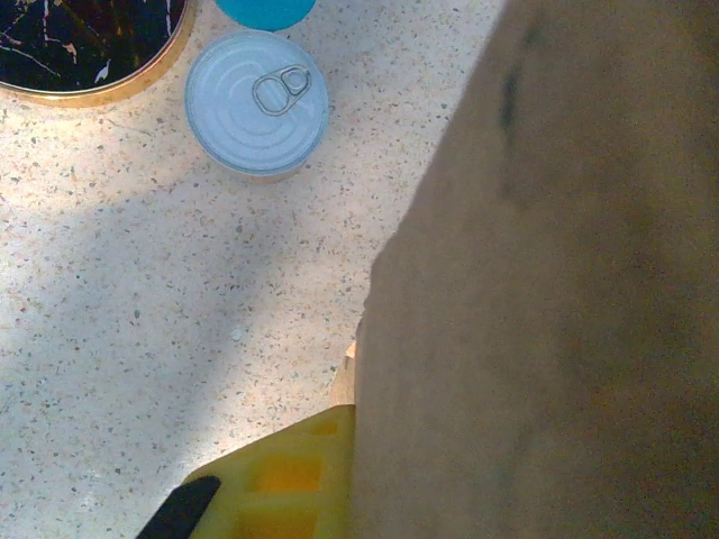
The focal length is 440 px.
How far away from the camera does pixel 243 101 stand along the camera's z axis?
229 millimetres

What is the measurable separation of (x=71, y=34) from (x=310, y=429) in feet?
0.907

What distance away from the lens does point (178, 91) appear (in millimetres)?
276

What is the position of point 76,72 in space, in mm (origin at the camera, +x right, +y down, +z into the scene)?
(-160, -111, 245)

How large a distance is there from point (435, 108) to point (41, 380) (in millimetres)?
319

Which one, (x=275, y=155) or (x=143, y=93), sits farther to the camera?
(x=143, y=93)

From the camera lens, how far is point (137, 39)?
0.825 feet

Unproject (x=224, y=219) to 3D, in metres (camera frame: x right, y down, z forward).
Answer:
(-0.090, -0.033, 0.289)

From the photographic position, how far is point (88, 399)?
0.278 metres

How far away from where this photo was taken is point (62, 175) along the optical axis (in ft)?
0.870

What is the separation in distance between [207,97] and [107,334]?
0.164 metres

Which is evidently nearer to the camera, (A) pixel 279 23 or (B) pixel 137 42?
(B) pixel 137 42

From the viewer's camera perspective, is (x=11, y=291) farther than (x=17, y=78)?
Yes

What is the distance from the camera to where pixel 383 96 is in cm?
30.8

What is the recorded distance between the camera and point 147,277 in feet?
0.922

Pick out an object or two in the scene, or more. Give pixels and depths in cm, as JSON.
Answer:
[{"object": "sealed tin can", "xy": [256, 103], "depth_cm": 23.1}, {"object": "black gold-rimmed dish", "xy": [80, 45], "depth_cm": 24.4}]

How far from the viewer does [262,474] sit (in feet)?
0.219

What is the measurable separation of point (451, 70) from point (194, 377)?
0.283m
